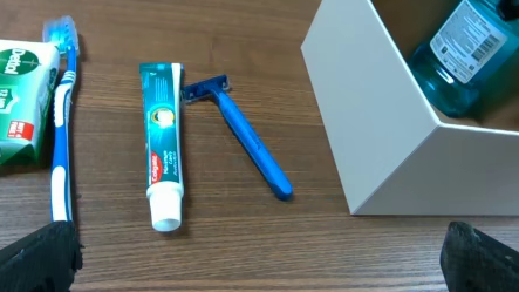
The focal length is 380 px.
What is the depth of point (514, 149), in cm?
22.2
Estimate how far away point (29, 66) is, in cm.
23.9
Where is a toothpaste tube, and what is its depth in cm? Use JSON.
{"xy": [161, 75], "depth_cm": 28.8}
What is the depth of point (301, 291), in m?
0.22
